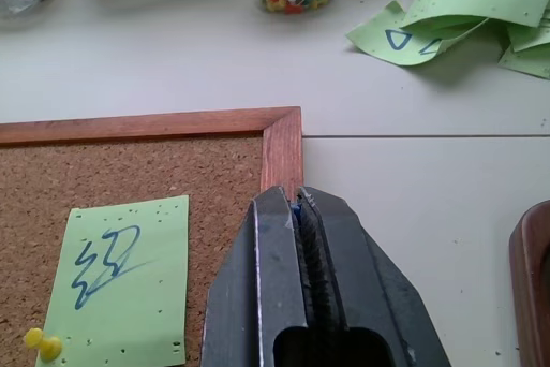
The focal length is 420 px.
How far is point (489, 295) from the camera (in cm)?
14.1
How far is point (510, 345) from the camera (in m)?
0.130
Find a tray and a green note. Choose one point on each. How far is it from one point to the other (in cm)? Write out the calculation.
Tray: at (532, 275), depth: about 13.5 cm
Green note: at (114, 290), depth: about 15.6 cm
Offset in the image plane: about 14.1 cm
Depth offset = 15.6 - 13.5 = 2.1 cm
Distance = sqrt(offset in the image plane^2 + depth offset^2) = sqrt(14.1^2 + 2.1^2) = 14.3 cm
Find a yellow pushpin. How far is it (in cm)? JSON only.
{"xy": [39, 342], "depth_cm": 13.3}
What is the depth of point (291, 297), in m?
0.063
